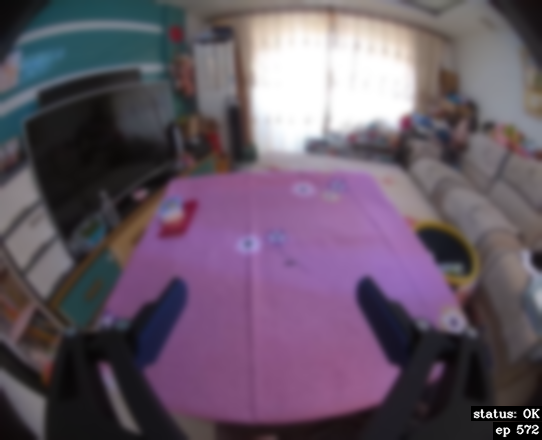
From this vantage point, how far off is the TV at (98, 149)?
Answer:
It's roughly 100.2 cm from the lens.
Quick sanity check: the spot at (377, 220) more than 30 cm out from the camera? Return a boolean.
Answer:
true
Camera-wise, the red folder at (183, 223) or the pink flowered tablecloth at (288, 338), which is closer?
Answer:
That's the pink flowered tablecloth.
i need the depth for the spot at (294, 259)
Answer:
Around 33.7 cm.
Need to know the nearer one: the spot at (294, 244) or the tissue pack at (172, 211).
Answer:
The spot at (294, 244) is closer to the camera.
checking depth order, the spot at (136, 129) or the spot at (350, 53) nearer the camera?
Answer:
Going with the spot at (136, 129).
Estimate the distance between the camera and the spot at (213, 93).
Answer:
Estimated at 207.7 cm.
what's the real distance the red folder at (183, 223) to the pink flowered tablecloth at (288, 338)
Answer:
It comes to 31.7 cm.
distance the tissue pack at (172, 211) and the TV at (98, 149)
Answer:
I'd say 121.3 cm.
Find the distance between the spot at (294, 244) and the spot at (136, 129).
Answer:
They're about 165.9 cm apart.
